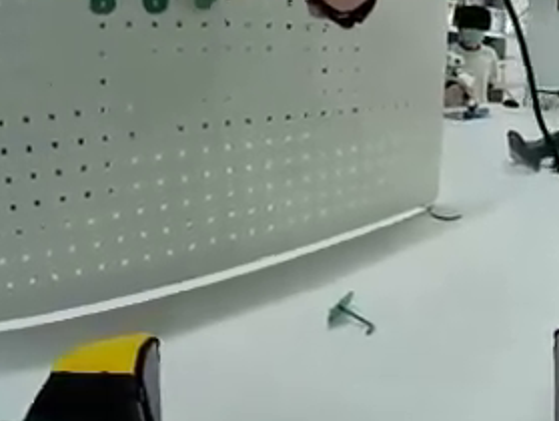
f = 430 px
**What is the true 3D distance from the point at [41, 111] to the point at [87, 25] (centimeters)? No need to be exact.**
I'd say 9 cm.

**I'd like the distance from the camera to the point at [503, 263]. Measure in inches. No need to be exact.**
Approximately 19 in.

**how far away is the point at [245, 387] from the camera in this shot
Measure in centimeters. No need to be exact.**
It's about 33 cm away.

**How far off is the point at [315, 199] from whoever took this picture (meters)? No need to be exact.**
It's roughly 0.53 m from the lens.

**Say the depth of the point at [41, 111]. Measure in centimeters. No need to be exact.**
About 33 cm from the camera.

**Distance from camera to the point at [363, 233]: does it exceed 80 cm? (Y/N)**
N

